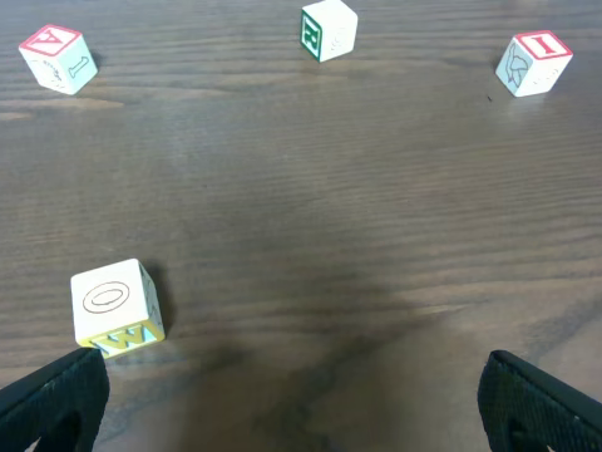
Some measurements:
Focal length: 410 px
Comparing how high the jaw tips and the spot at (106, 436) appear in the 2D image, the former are higher.
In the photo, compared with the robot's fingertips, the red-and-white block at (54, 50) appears higher.
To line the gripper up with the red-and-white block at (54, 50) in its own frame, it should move 6.0in left and 2.3in up.
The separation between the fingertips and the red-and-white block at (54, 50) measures 10.6in.
